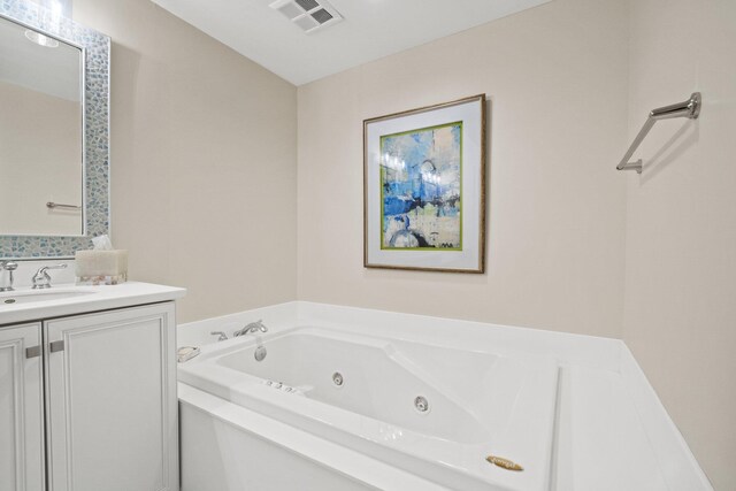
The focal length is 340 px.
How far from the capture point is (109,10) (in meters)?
1.58

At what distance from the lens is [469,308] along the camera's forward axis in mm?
1925

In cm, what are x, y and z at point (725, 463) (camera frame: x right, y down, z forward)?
(64, 39, 61)

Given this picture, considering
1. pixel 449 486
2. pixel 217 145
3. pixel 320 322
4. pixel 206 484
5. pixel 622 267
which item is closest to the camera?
pixel 449 486

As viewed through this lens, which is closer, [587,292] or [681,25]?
[681,25]

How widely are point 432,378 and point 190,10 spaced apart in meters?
2.36

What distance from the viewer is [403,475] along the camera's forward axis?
93cm

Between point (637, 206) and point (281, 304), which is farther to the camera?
point (281, 304)

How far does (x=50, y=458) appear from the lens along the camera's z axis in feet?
3.24

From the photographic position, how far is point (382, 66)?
7.18 ft

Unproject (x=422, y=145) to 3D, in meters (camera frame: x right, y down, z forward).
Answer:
(0.33, -0.60, 2.03)

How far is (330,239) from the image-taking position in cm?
244

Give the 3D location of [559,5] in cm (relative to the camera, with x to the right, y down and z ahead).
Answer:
(94, -118, 164)

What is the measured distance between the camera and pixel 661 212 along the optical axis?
1054 millimetres

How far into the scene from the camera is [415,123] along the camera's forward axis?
6.73 feet

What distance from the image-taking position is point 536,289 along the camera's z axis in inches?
68.5

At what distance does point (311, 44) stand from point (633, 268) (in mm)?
2078

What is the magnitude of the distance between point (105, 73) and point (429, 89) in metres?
1.66

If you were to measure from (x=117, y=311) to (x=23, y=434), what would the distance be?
0.38 m

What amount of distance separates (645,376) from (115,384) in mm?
1853

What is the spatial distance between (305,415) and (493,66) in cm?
191

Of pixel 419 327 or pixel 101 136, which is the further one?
pixel 419 327

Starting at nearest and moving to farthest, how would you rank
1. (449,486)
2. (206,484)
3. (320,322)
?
(449,486), (206,484), (320,322)
